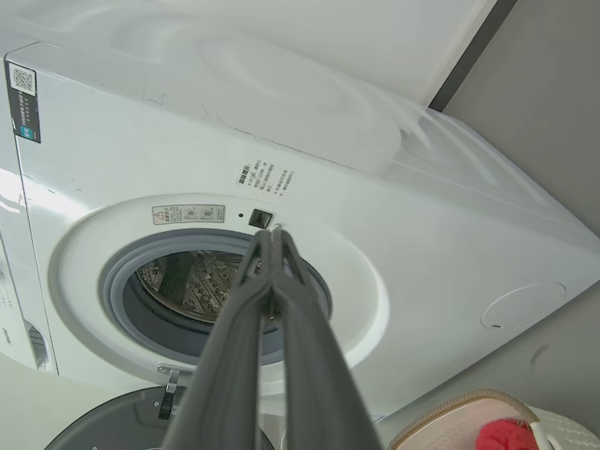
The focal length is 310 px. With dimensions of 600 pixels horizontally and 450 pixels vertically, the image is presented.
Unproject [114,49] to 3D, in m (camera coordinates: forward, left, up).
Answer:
(0.285, 0.186, 0.177)

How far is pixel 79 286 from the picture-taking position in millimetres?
399

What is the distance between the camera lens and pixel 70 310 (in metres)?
0.43

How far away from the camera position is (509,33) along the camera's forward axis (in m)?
0.71

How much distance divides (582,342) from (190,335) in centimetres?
61.3

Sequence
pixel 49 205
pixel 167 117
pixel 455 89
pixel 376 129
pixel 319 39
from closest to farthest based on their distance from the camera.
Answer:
pixel 167 117
pixel 49 205
pixel 376 129
pixel 319 39
pixel 455 89

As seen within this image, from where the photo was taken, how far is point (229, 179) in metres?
0.28

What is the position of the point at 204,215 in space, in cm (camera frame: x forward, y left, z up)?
(33.5, 10.8, 1.1)

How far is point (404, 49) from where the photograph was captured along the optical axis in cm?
76.2

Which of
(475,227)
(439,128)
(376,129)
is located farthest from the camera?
(439,128)

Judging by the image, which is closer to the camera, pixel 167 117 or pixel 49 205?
pixel 167 117

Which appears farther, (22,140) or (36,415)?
(36,415)

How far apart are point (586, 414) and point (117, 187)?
2.098 ft

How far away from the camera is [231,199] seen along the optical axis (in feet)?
1.06

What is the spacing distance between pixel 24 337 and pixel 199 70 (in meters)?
0.52

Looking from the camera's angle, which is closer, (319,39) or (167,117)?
(167,117)

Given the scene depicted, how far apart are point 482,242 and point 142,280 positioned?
0.52m

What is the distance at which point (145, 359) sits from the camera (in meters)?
0.54

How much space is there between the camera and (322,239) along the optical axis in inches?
14.41

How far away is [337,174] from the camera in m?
0.29

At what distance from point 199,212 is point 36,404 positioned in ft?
3.83

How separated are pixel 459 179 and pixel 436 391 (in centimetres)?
46.3

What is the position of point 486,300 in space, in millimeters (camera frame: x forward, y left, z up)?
(436, -249, -102)
